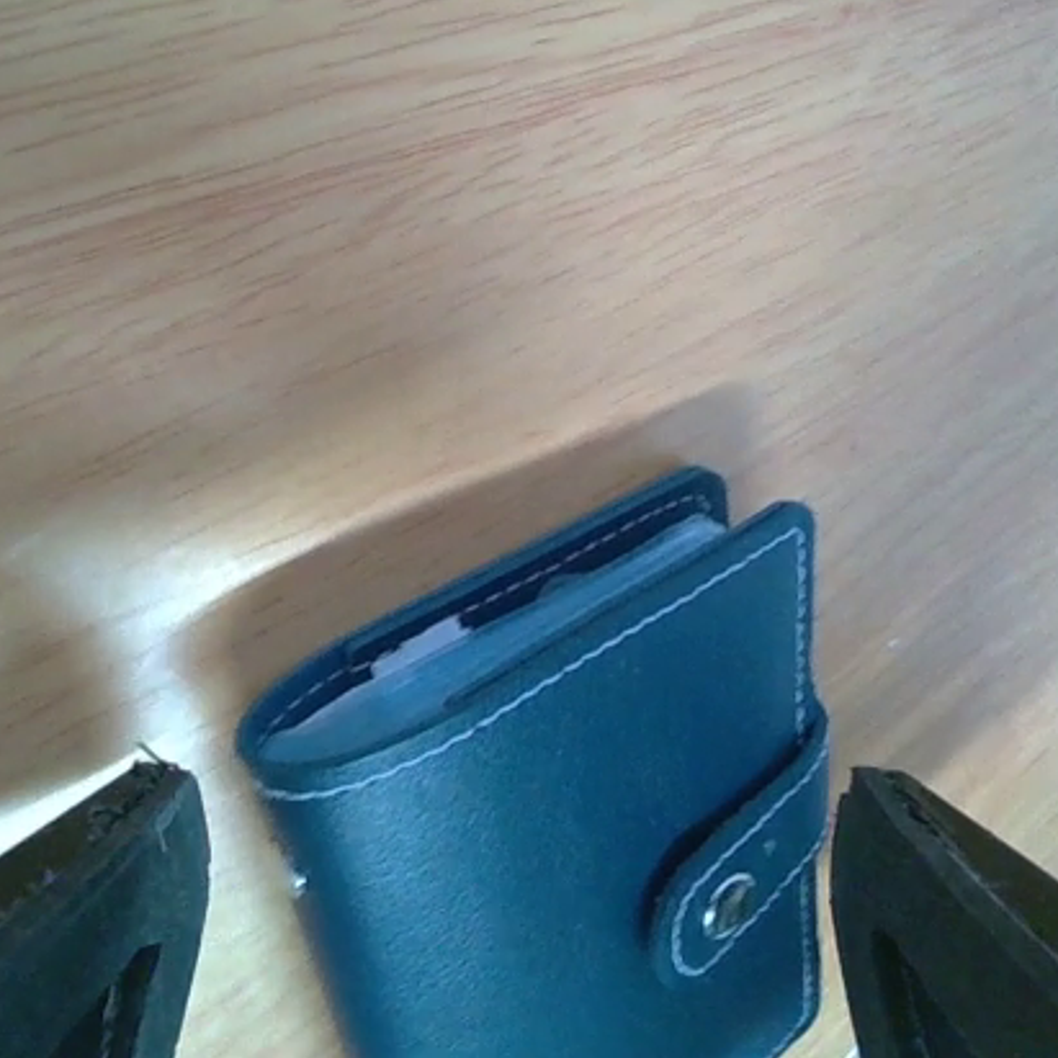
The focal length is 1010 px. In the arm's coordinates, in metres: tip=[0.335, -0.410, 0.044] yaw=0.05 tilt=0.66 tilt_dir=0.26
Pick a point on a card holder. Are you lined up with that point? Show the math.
Card holder: pixel (547, 786)
Going straight down, the gripper lands at: (450, 760)
Gap right in the picture ~ 0.013 m
Gap up in the picture ~ -0.009 m
Picture right, in the arm's axes = (cos(yaw), sin(yaw)) = (cos(0.05), sin(0.05)) = (0.999, 0.050)
Picture up, in the arm's axes = (-sin(yaw), cos(yaw)) = (-0.050, 0.999)
Move = gap right * picture right + gap up * picture up = 0.013 * (0.999, 0.050) + (-0.009) * (-0.050, 0.999) = (0.013, -0.008) m
Goal = tip + move = (0.335, -0.410) + (0.013, -0.008) = (0.348, -0.418) m
Length of the move = sqrt(0.013**2 + (-0.008)**2) = 0.015 m
Lined up (within 0.02 m)? 0.015 < 0.02, so yes
